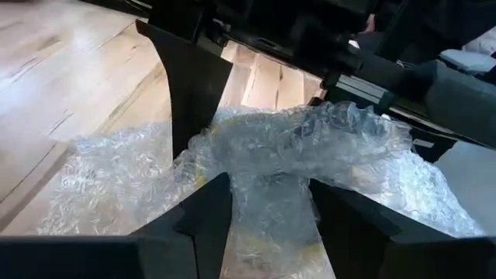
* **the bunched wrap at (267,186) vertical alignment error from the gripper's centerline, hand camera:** 0.004 m up
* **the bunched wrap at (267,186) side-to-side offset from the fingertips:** 0.003 m to the left
